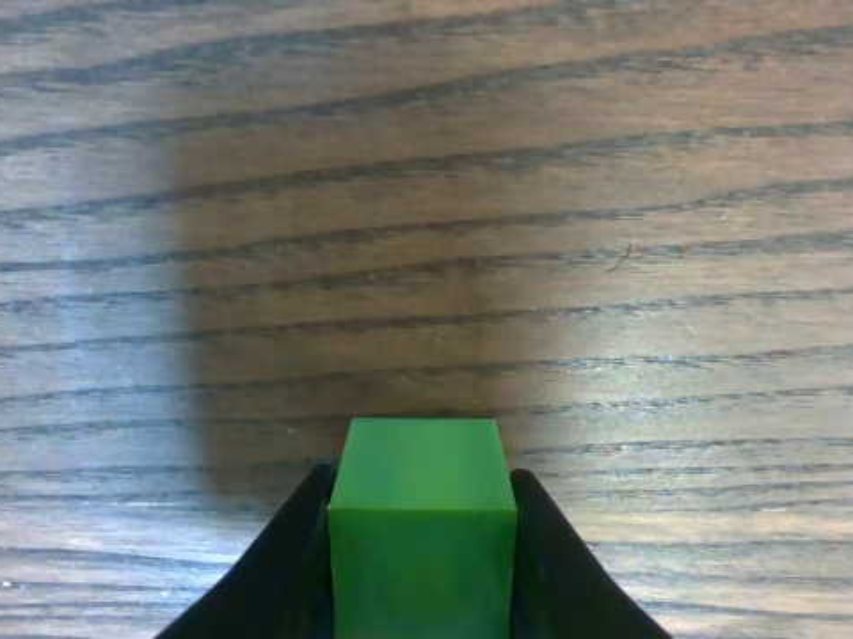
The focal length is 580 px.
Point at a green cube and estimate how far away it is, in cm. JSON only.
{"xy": [422, 504], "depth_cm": 7.9}
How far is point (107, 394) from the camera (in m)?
0.10
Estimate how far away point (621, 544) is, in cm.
11.4
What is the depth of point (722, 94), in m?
0.09
